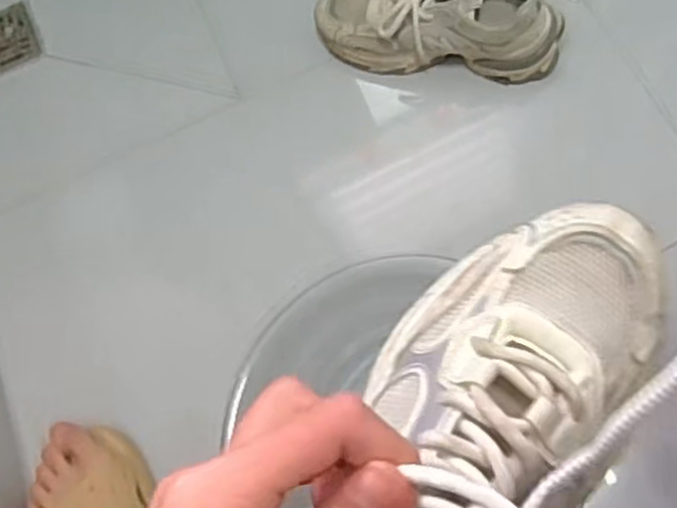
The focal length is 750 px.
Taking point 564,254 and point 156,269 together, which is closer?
point 564,254

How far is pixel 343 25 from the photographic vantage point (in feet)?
2.916

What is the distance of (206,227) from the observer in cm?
93.2

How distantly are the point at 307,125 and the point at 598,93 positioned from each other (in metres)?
0.360

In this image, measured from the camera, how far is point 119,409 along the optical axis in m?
0.892

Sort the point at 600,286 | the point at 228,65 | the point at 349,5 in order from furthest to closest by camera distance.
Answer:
the point at 228,65 > the point at 349,5 > the point at 600,286

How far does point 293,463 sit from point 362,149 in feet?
2.379

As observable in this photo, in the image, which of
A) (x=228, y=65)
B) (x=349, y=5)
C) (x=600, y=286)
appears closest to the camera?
(x=600, y=286)

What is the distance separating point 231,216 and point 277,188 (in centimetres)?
6.3

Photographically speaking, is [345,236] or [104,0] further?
[104,0]

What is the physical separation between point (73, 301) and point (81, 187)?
128 millimetres

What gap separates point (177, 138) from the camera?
0.939 meters

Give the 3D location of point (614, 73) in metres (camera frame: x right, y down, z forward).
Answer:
(0.324, -0.212, 0.829)

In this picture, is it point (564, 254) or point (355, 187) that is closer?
point (564, 254)

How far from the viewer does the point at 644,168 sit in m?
0.820

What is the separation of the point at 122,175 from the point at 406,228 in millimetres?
332

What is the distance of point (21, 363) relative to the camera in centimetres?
91.4

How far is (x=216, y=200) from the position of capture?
0.936 m

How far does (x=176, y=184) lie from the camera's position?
0.929m

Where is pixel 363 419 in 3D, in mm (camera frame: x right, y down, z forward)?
(9, 51, 247)

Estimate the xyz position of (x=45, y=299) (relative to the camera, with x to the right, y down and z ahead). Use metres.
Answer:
(-0.314, 0.043, 0.916)

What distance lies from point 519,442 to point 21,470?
0.718m

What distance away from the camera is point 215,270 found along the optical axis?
0.928 meters
